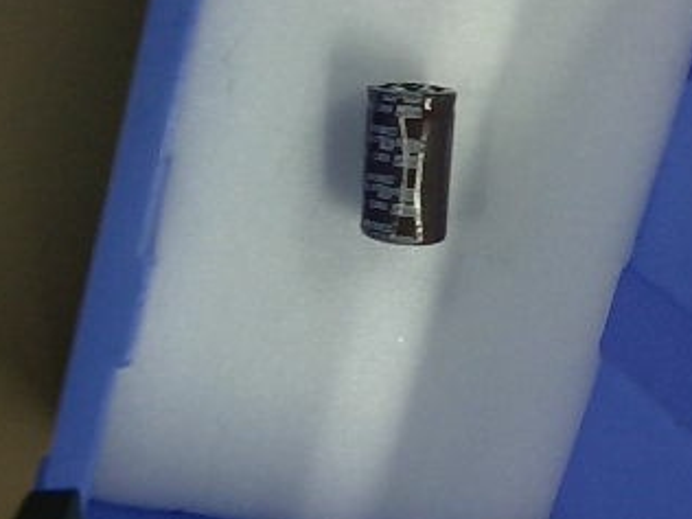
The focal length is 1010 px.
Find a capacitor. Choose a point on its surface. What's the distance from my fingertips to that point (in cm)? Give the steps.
Where the fingertips would meet: pixel (386, 505), depth ~ 16.0 cm
Capacitor: pixel (408, 114), depth ~ 33.9 cm
Forward = object depth - fingertip depth = 33.9 - 16.0 = 17.9 cm
Right of the fingertips ~ 2.0 cm
Down from the fingertips ~ -6.3 cm
Total distance = sqrt(forward**2 + right**2 + down**2) = sqrt(17.9**2 + 2.0**2 + (-6.3)**2) = 19.1 cm
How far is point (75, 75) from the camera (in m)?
0.347
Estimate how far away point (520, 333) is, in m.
0.378
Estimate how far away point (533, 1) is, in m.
0.353
